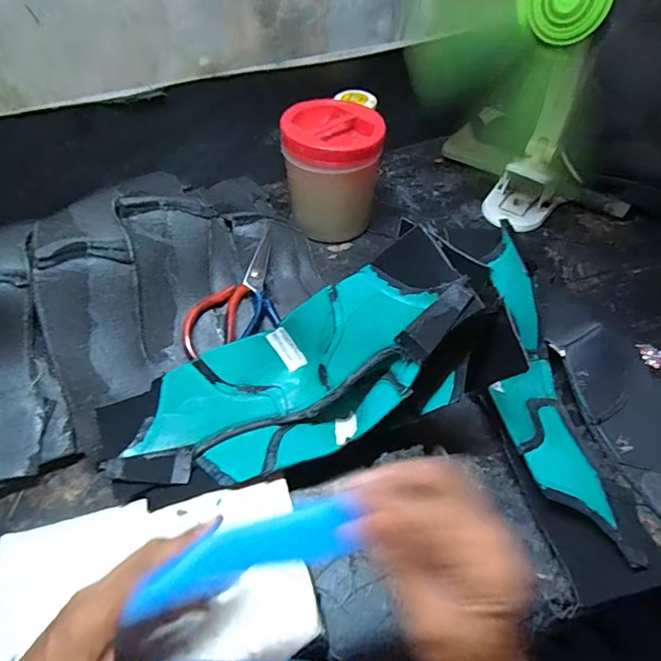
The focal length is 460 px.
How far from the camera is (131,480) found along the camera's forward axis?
0.375 m

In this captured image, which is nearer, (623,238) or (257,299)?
(257,299)

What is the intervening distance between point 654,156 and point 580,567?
55.3cm

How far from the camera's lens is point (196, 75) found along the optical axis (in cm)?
59.0

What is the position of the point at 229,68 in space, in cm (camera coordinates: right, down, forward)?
(-13.2, -34.1, 60.3)

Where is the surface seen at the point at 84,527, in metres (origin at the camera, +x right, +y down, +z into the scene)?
(-0.194, 0.156, 0.366)

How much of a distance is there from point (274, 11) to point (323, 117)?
15.5cm

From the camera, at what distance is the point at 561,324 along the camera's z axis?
479 mm

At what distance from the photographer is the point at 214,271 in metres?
0.495

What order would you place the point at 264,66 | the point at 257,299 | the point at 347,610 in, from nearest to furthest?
the point at 347,610, the point at 257,299, the point at 264,66

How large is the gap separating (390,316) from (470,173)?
45.8cm

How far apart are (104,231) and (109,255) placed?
30 mm

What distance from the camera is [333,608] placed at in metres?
0.351

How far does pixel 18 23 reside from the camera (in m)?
0.485

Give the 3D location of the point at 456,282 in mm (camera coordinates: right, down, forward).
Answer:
(90, -34, 331)

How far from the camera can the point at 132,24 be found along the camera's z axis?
53.1 cm

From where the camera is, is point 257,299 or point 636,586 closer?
point 636,586

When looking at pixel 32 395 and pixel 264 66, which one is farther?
pixel 264 66

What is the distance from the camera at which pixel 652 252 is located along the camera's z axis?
0.608 m

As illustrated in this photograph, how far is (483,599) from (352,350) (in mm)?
216

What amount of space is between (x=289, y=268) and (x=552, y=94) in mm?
382

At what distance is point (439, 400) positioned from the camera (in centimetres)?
37.0

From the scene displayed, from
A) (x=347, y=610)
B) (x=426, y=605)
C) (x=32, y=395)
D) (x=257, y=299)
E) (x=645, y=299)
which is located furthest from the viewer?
(x=645, y=299)
